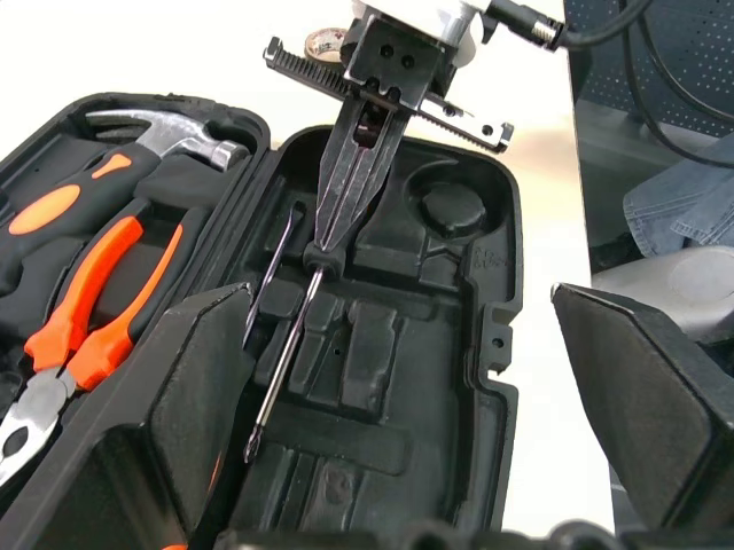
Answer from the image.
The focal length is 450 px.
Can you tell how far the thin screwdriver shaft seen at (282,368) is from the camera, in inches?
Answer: It's roughly 7.8 in from the lens.
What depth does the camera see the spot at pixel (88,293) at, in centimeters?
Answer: Close to 21.1 cm.
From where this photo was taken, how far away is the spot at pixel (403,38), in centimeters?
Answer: That's 17.3 cm.
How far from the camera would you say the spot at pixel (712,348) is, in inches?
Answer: I'd say 13.8 in.
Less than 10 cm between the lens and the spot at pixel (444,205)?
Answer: no
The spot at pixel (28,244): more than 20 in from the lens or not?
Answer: no
